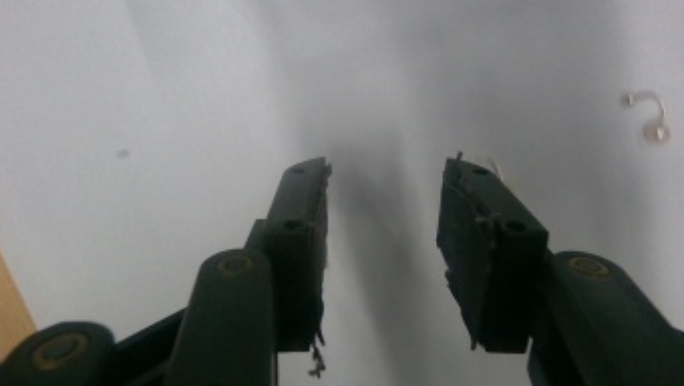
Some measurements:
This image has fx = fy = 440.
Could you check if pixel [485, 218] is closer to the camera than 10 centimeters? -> Yes.
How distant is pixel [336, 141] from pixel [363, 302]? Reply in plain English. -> Close to 5.1 centimeters.
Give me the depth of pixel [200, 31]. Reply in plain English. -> It's roughly 11.4 centimeters from the lens.
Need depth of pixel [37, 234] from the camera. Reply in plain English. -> That's 12.7 centimeters.
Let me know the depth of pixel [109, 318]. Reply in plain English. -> The camera is 13.4 centimeters from pixel [109, 318].
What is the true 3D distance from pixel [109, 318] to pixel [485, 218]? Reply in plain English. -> 11.7 centimeters or so.
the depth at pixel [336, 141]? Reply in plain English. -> Close to 12.2 centimeters.
